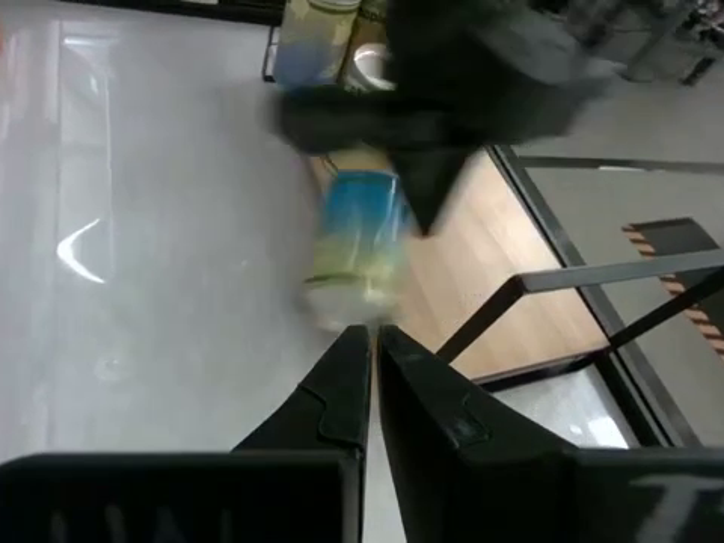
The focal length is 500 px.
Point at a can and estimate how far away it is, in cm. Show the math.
Position in the image: (299, 70)
Edges: (281, 36), (346, 49)
Apparent span = sqrt((346 - 281)**2 + (49 - 36)**2) = 66 px
Real span ~ 6.1 cm
Depth = focal length * real span / apparent span = 500 * 6.1 / 66 = 46.2 cm
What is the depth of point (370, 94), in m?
0.251
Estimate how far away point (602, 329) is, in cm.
45.0
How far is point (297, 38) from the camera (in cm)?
45.0
